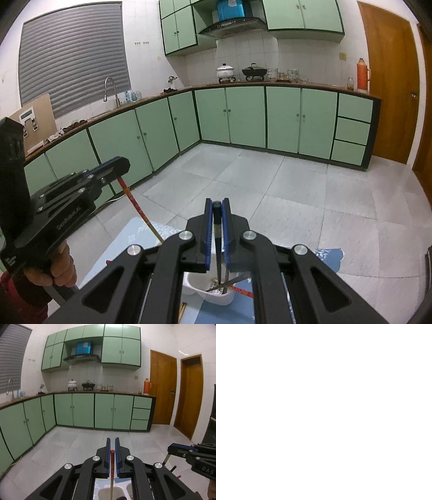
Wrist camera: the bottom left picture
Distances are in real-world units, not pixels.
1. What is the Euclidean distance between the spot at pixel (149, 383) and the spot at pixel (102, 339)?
1.41 m
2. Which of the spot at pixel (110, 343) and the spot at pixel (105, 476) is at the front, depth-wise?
the spot at pixel (105, 476)
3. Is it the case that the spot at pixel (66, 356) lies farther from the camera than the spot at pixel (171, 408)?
no
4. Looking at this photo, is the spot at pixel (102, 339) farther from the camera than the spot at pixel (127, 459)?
yes
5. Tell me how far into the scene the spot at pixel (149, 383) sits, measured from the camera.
1.67 m
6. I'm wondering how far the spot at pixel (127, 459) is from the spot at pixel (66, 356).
2.40 m
